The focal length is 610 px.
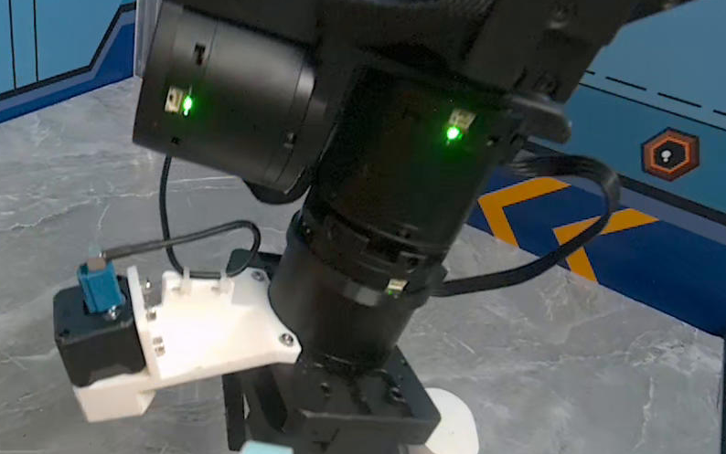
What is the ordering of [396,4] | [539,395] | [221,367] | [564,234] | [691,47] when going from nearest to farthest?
[396,4] < [221,367] < [539,395] < [691,47] < [564,234]

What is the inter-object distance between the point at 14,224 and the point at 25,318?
120 mm

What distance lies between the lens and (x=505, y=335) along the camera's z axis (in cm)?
56.6

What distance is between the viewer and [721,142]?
0.673 meters

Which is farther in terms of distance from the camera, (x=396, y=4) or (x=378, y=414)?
(x=378, y=414)

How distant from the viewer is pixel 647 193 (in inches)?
27.89

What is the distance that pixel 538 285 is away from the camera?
2.123ft

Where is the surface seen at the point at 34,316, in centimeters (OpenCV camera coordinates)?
(-24.2, 6.1, 40.9)

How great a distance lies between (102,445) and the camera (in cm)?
34.4

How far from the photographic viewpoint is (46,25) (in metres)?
0.675

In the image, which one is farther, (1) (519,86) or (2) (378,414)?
(2) (378,414)

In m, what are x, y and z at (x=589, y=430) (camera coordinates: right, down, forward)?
(0.155, 0.141, 0.501)

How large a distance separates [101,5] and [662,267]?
2.254ft

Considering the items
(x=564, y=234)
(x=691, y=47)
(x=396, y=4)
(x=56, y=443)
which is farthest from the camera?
(x=564, y=234)

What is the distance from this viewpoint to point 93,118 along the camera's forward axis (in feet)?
2.244

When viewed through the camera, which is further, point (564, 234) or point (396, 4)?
point (564, 234)

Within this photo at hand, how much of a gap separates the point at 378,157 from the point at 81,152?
501 mm

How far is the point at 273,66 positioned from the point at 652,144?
1.869ft

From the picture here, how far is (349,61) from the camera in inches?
8.09

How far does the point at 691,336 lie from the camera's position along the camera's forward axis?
0.650 m

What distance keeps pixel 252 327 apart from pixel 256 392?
0.085 ft

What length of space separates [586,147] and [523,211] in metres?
0.085

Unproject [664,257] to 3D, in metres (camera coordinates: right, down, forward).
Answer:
(0.281, 0.034, 0.722)
